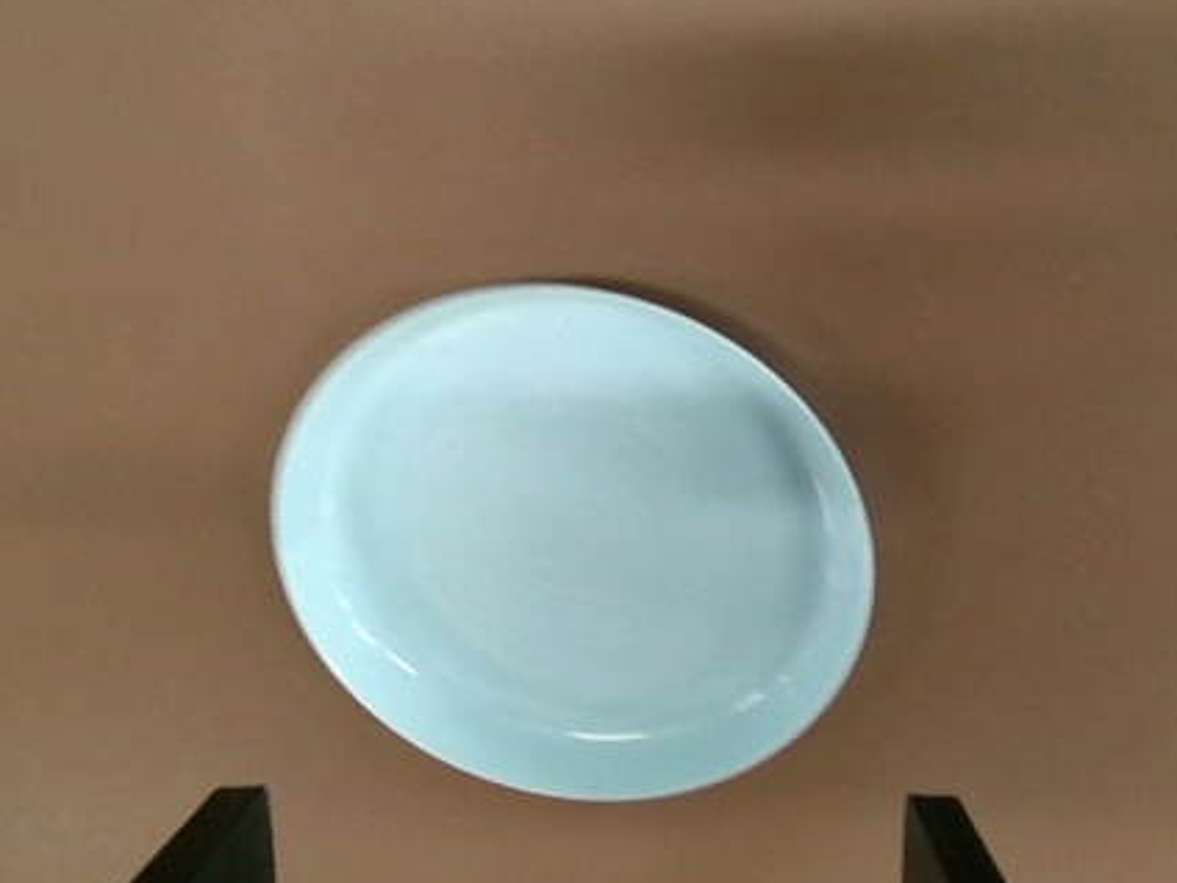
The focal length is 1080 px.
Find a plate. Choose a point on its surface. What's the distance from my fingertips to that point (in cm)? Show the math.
Where the fingertips would meet: pixel (599, 823), depth ≈ 16.4 cm
Plate: pixel (573, 545), depth ≈ 34.4 cm
Ahead = object depth − fingertip depth = 34.4 − 16.4 = 18.0 cm
Right of the fingertips ≈ -2.0 cm
Down from the fingertips ≈ -2.3 cm
Straight-line distance = √(ahead² + right² + down²) = √(18.0² + (-2.0)² + (-2.3)²) = 18.3 cm
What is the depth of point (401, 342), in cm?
31.7
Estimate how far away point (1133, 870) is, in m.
0.383
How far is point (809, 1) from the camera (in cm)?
27.0
